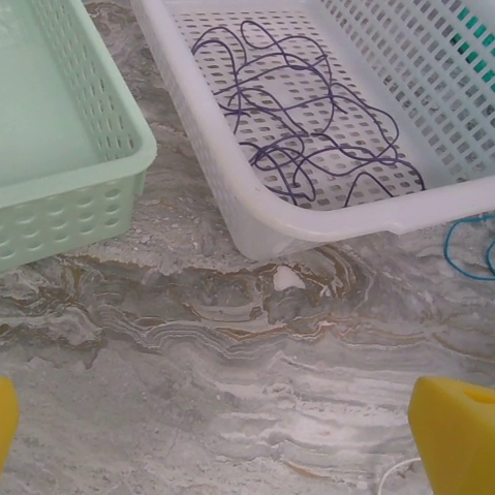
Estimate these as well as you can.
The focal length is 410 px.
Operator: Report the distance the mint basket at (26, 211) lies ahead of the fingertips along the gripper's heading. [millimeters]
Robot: 102 mm
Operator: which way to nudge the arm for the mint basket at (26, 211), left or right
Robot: Left
